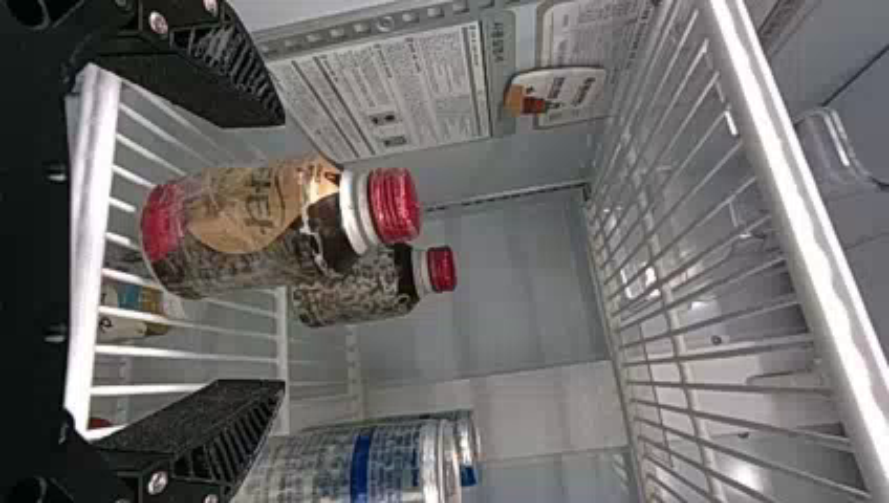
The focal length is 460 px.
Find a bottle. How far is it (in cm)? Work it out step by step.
Pixel: (267, 225)
Edges: (144, 243), (416, 203)
Size in the image = sqrt((416 - 144)^2 + (243 - 203)^2) = 275 px
Actual size: about 12.7 cm
Distance = focal length * actual size / size in the image = 460 * 12.7 / 275 = 21.2 cm
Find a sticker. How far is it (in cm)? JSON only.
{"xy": [386, 97], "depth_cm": 31.9}
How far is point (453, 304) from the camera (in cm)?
51.7
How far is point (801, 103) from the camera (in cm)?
39.3
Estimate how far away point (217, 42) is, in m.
0.127
